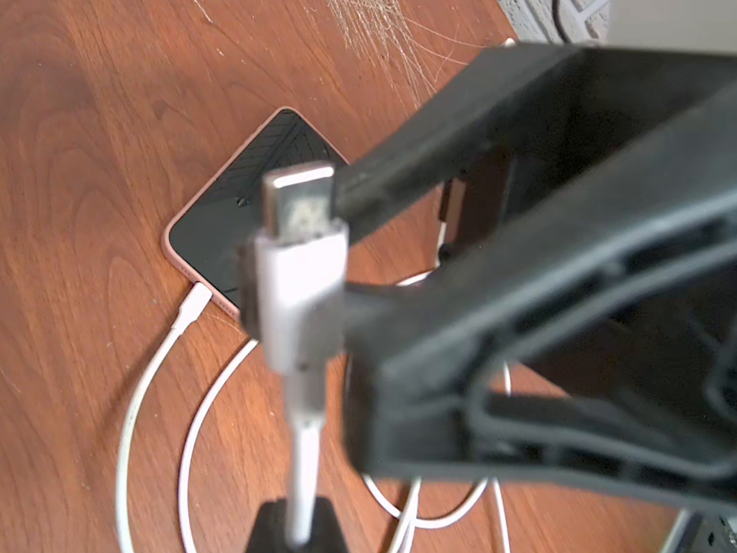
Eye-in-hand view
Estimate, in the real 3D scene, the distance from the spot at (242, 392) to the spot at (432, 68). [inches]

14.8

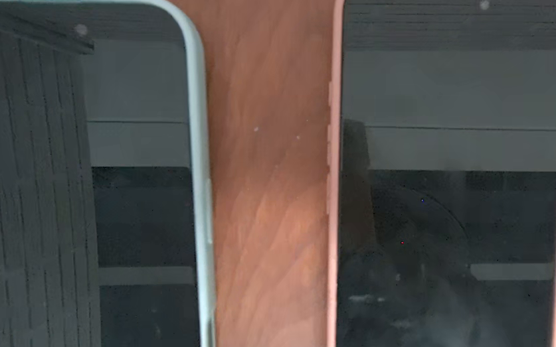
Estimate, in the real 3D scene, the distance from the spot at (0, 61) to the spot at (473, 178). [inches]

5.6

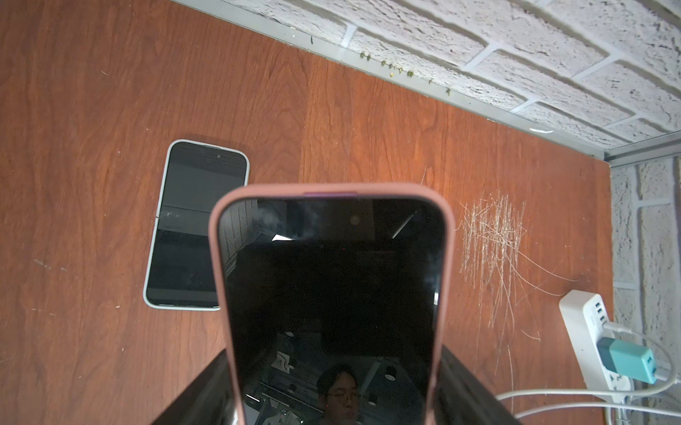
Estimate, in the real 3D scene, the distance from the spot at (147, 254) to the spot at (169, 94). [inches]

6.0

